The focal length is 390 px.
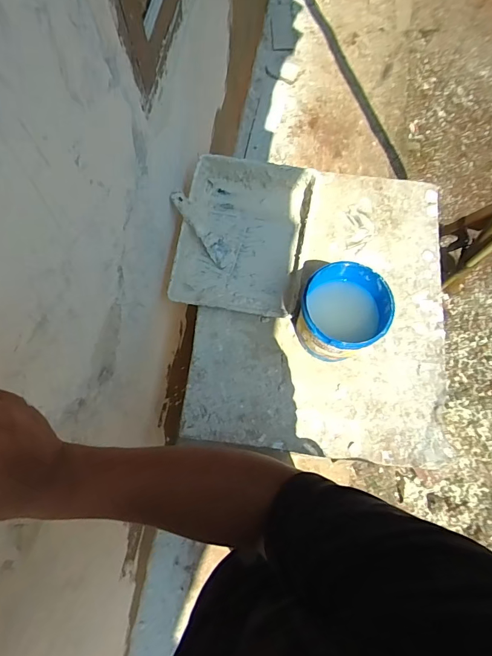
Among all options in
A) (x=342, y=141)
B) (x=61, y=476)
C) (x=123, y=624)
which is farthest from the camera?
(x=342, y=141)

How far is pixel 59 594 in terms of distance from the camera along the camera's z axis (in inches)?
24.81

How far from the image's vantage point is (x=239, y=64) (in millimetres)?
1538

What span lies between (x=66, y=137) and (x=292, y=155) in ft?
4.567

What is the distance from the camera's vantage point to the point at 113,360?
0.690m

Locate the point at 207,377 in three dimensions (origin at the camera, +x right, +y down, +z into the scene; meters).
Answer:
(-0.080, 0.104, 0.822)

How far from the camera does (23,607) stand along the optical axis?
0.529 meters

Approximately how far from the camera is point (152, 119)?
72.6 centimetres

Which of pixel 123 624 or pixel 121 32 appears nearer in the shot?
pixel 121 32

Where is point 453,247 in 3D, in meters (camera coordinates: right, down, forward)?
(0.827, -0.322, 1.566)

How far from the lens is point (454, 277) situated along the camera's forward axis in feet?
5.093

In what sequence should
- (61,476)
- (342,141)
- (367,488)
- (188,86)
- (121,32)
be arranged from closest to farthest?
(61,476) → (121,32) → (188,86) → (367,488) → (342,141)

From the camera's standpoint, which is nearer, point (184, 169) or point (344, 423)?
point (344, 423)

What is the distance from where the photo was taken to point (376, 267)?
36.63 inches

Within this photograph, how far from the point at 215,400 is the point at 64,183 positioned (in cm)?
49.3

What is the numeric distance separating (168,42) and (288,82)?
1.271 m

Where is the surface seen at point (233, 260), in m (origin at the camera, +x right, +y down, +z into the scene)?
(-0.028, -0.153, 0.893)

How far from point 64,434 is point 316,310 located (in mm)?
477

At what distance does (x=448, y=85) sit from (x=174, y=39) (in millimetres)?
1787

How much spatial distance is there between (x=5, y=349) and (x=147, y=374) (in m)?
0.480

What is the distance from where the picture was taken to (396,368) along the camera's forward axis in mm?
842

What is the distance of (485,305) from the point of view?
5.219ft

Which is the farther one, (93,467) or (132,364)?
(132,364)
